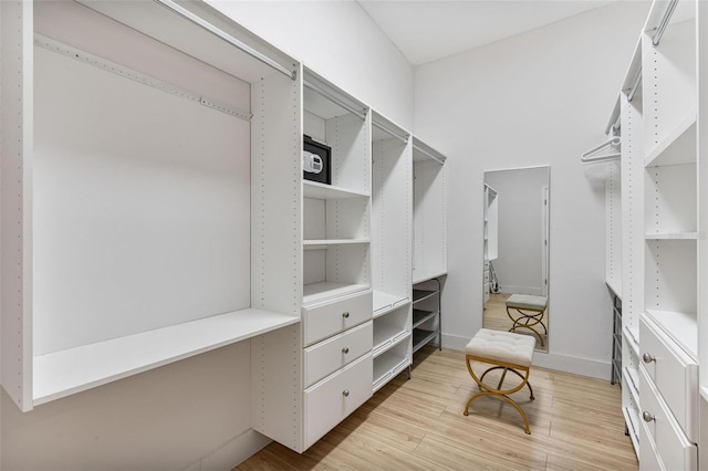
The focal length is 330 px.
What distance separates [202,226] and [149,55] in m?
0.75

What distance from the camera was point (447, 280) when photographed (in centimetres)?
342

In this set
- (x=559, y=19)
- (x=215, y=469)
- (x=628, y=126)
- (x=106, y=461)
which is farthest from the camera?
(x=559, y=19)

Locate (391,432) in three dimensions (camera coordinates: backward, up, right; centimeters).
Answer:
(-197, -119, 22)

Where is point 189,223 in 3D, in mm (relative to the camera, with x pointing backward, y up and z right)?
(-1522, 54, -767)

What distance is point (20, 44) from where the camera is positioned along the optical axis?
0.81m

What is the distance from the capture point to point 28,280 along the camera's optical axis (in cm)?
81

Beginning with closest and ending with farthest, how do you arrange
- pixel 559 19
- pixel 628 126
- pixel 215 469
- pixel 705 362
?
1. pixel 705 362
2. pixel 215 469
3. pixel 628 126
4. pixel 559 19

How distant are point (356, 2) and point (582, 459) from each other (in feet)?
11.4

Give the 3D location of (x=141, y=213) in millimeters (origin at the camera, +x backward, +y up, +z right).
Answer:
(-1347, 89, -879)

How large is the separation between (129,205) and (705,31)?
1922 mm

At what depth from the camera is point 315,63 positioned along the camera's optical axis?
2312mm

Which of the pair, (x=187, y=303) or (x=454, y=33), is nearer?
(x=187, y=303)

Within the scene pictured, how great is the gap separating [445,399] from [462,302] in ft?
3.94

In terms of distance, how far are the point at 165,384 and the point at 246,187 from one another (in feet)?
3.29

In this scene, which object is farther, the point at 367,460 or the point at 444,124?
the point at 444,124

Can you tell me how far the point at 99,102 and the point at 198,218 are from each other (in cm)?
58

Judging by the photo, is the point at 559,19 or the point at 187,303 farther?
the point at 559,19

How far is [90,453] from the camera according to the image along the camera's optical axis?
3.90 ft

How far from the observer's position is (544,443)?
185 cm

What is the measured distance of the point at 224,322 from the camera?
150cm

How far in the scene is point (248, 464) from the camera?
171 centimetres

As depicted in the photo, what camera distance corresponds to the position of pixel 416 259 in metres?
3.56
